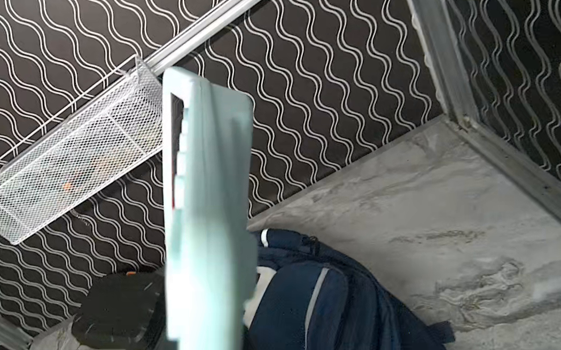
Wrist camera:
| measured depth of the surface at (8, 12) | 0.517m |
| camera-to-surface at (464, 164) distance | 0.680m |
| farther from camera (the surface at (144, 175) vs the surface at (180, 337)) | the surface at (144, 175) |
| distance from camera to the surface at (283, 92) | 0.701m |
| measured depth of the surface at (464, 84) | 0.692m |
| camera depth of the surface at (6, 255) | 0.778m |
| distance the surface at (283, 92) to the surface at (464, 164) | 0.327m |
